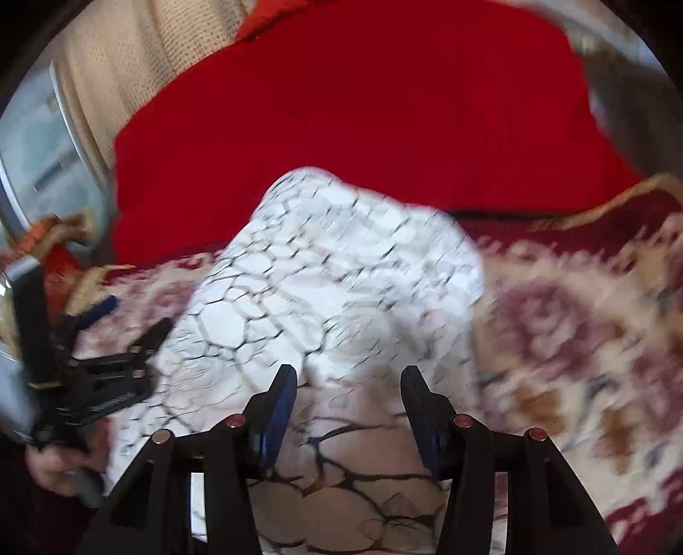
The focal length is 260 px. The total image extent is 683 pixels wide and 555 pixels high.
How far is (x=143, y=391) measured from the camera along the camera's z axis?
12.3cm

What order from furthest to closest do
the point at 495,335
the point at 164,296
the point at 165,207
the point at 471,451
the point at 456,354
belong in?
the point at 165,207
the point at 164,296
the point at 495,335
the point at 456,354
the point at 471,451

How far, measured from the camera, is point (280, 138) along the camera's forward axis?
16.38 inches

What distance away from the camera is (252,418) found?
0.267 ft

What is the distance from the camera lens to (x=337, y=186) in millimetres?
249

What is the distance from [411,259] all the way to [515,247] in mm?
203

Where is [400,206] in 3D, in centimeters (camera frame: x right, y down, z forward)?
(5.1, -8.9, 23.4)

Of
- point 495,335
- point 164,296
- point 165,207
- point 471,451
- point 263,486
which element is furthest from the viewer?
point 165,207

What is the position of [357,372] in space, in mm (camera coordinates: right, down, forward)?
(6, 40, 144)

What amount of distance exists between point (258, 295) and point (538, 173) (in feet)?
1.479

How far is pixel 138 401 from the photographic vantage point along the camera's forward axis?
12.1cm

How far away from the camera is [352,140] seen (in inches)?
15.25

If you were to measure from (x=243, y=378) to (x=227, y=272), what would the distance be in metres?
0.100

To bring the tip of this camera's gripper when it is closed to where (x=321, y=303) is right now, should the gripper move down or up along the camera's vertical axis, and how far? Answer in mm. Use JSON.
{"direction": "up", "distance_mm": 34}

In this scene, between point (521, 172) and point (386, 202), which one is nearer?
point (386, 202)

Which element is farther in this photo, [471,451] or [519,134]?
[519,134]

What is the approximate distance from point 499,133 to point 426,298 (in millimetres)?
354

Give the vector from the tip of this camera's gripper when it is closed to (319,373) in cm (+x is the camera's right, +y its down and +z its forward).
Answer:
(-1.6, 0.6, 1.7)

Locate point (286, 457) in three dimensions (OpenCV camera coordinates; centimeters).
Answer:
(-2.9, 7.4, 10.6)

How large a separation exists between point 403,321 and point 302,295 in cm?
7.0

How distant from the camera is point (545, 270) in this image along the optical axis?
0.259 meters

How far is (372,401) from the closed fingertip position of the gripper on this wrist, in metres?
0.021

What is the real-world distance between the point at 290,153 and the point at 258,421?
0.471 metres

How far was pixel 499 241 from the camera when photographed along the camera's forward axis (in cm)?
31.0

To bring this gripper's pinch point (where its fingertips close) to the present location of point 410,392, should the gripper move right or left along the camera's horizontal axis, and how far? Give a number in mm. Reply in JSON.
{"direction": "right", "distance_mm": 25}

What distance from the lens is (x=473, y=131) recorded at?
320mm

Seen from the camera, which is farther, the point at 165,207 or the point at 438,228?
the point at 165,207
